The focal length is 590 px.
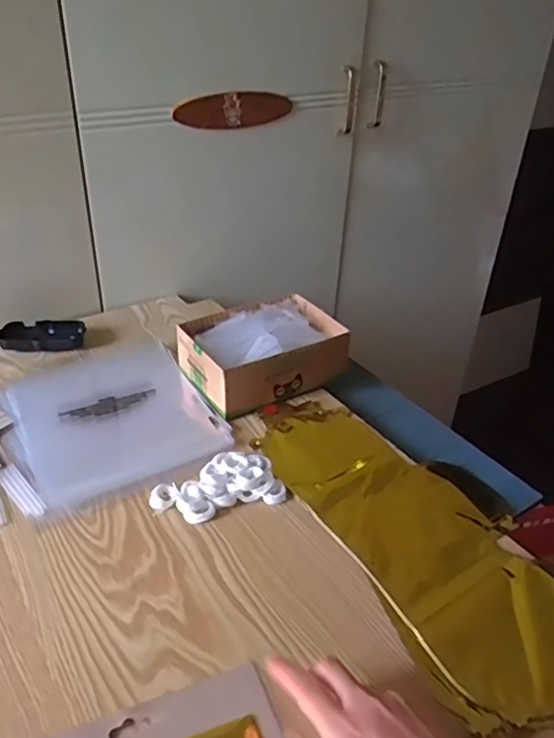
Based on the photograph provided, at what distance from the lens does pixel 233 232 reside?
976 millimetres

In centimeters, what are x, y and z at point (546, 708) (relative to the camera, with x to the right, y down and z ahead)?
(19.8, 24.9, 44.3)

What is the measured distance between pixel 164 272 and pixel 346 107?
394mm

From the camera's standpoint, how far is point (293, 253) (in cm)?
105.9

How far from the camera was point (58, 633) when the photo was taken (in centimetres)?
46.9

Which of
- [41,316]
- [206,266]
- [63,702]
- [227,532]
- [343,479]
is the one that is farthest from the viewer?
[206,266]

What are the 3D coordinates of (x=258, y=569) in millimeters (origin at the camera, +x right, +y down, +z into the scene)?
(-17, 179, 528)

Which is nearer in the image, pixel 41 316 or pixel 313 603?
pixel 313 603

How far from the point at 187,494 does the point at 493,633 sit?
0.294 metres

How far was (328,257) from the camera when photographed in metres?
1.110

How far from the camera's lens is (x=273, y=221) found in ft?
3.320

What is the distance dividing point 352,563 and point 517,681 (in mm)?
153

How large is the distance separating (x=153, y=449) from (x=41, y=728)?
292 millimetres

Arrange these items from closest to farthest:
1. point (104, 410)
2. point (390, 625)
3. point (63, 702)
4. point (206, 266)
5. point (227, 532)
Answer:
1. point (63, 702)
2. point (390, 625)
3. point (227, 532)
4. point (104, 410)
5. point (206, 266)

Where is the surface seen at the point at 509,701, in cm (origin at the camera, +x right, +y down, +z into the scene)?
(17.1, 24.5, 44.5)

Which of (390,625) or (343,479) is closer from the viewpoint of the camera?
(390,625)

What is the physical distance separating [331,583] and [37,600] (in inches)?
9.81

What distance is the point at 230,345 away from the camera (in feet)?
2.304

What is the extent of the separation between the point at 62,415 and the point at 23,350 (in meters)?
0.153

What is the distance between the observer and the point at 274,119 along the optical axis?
89.8 cm

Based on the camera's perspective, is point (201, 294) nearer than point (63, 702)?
No

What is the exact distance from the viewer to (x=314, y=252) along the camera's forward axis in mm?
1085

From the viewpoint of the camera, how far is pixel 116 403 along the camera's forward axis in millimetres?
711
